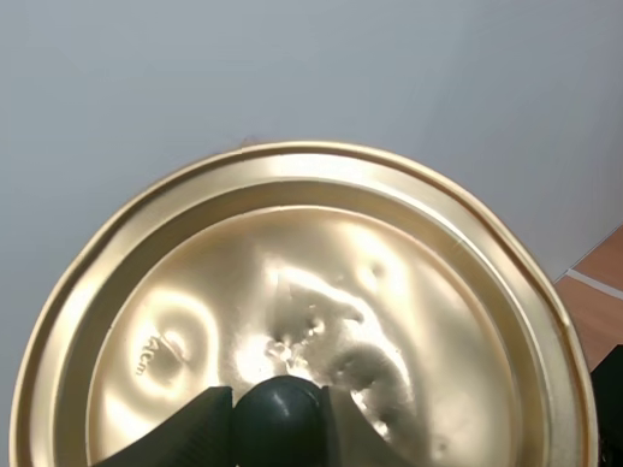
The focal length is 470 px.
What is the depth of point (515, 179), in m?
0.510
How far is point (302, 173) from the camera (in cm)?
14.2
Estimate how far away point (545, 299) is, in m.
0.131
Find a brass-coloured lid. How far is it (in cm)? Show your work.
Position in the image: (415, 302)
Opposite edges: (49, 299), (589, 380)
Size in the image = √((589 - 49)² + (380 - 299)²) = 546 px
Real size ≈ 15.7 cm
Depth = focal length · real size / size in the image = 470 · 15.7 / 546 = 13.5 cm
